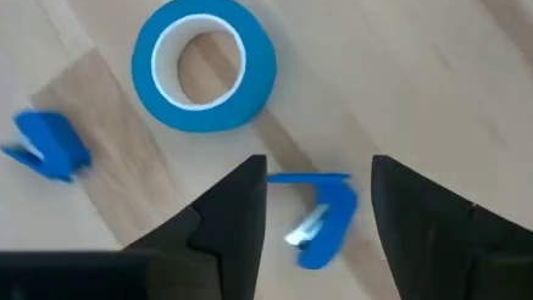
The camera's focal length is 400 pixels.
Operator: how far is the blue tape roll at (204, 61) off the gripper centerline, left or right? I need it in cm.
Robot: 5.1 centimetres left
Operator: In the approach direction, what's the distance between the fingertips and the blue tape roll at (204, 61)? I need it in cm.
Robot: around 9.5 centimetres
